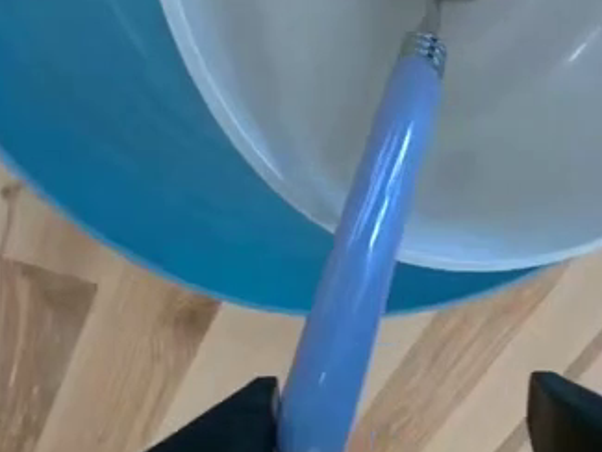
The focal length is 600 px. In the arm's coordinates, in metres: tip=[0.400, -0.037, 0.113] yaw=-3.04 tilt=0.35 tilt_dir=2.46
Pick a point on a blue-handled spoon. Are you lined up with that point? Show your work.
Blue-handled spoon: at (354, 291)
Spot straight below the gripper: (289, 168)
Error right in the image ≈ -0.009 m, ignoring height (the point only appears right of the landing spot because of the viewpoint)
Error up in the image ≈ 0.026 m, ignoring height (the point only appears below the landing spot because of the viewpoint)
Image right, in the arm's axes = (cos(yaw), sin(yaw)) = (cos(-3.04), sin(-3.04)) = (-0.995, -0.101)
Image up, in the arm's axes = (-sin(yaw), cos(yaw)) = (0.101, -0.995)
Move = error right · image right + error up · image up = -0.009 · (-0.995, -0.101) + 0.026 · (0.101, -0.995) = (0.012, -0.025) m
Target = tip + move = (0.400, -0.037) + (0.012, -0.025) = (0.412, -0.062) m
Distance to move = √(0.012² + (-0.025)²) = 0.028 m
Lined up (within 0.02 m)? 0.028 ≥ 0.02, so no
